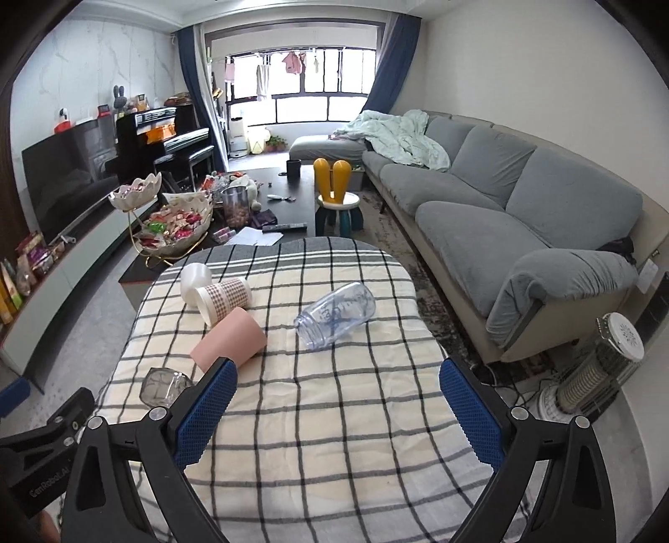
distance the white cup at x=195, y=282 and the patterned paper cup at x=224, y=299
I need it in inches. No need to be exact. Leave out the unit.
3
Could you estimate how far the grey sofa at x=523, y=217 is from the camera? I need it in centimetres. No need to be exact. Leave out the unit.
107
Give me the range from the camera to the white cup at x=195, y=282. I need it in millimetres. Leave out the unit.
430
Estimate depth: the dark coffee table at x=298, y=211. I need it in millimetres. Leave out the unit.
1005
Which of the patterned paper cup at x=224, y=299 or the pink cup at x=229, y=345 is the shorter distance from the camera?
pink cup
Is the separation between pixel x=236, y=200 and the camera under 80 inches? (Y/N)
Y
